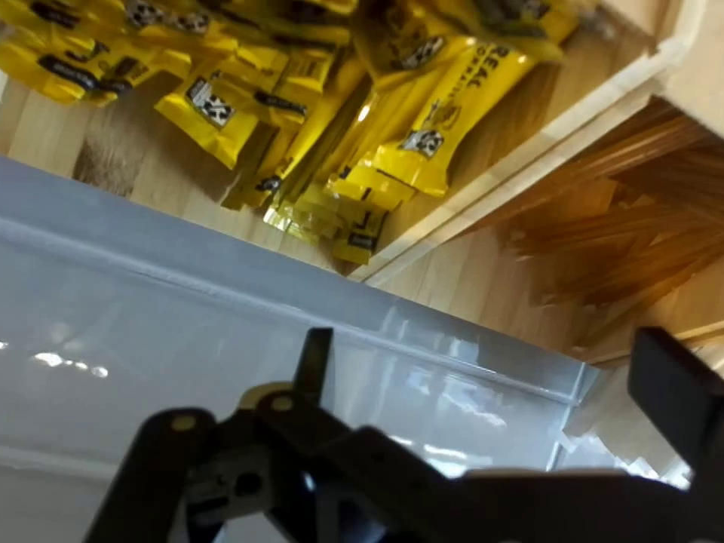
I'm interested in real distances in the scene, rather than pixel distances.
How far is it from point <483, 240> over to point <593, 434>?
They're about 5.7 in apart.
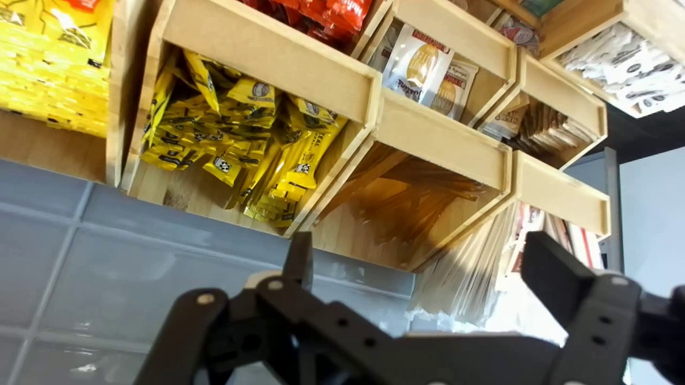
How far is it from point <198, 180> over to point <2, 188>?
They're about 6.7 in apart.
